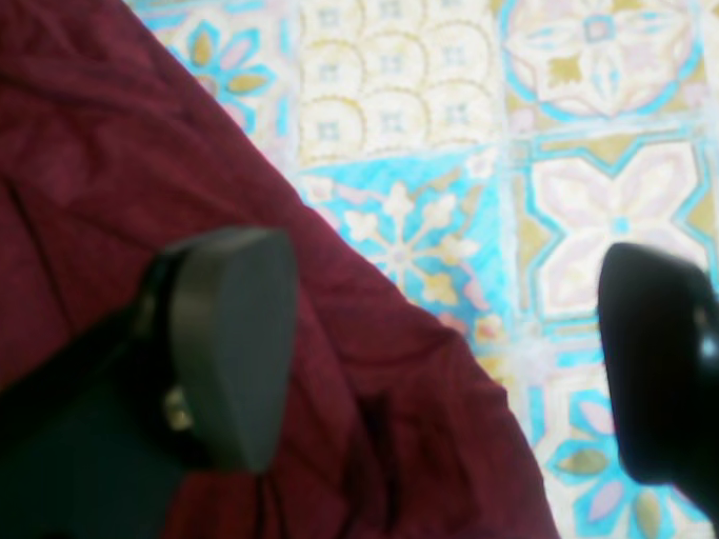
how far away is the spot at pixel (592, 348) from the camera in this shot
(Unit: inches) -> roughly 8.6 inches
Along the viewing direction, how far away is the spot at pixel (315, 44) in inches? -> roughly 10.9 inches
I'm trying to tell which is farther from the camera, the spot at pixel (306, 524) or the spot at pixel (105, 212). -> the spot at pixel (105, 212)
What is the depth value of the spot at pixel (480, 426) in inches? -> roughly 8.5 inches
